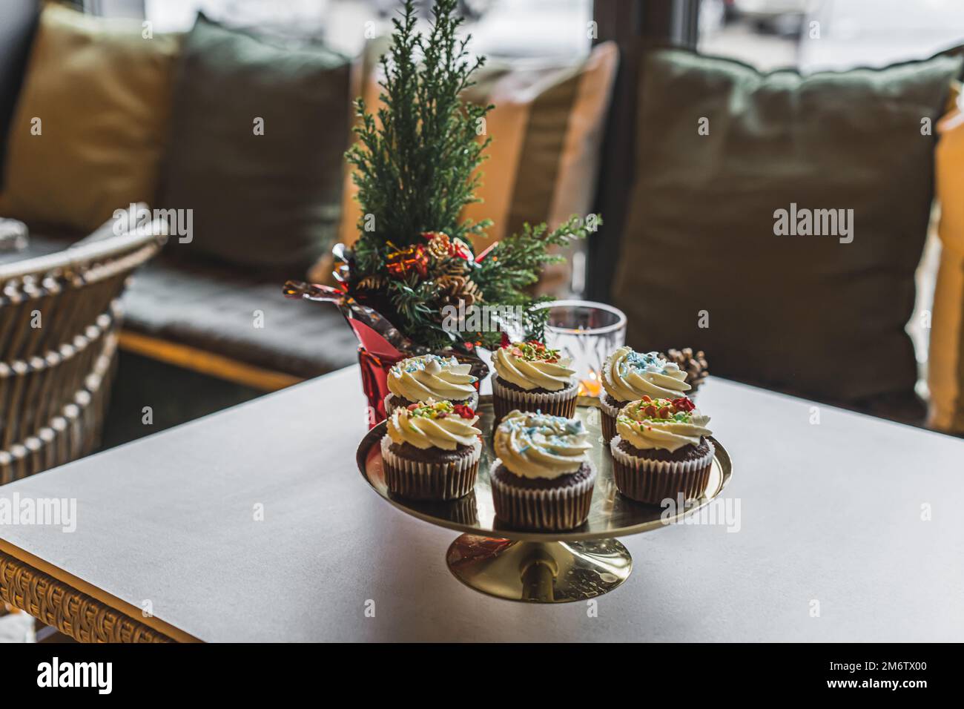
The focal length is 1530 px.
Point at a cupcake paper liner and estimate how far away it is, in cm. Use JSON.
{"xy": [659, 475], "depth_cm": 110.0}
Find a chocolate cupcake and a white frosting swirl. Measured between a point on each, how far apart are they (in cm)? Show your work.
Chocolate cupcake: pixel (542, 472), depth ≈ 106.2 cm
White frosting swirl: pixel (661, 426), depth ≈ 111.7 cm
Difference across the image ≈ 9.3 cm
Depth difference = 111.7 - 106.2 = 5.5 cm
Straight-line distance = sqrt(difference across the image^2 + depth difference^2) = sqrt(9.3^2 + 5.5^2) = 10.8 cm
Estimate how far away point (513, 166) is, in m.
2.01
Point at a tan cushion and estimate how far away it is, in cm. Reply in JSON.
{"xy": [527, 147], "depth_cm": 201.9}
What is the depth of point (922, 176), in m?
1.74
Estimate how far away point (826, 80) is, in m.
1.83
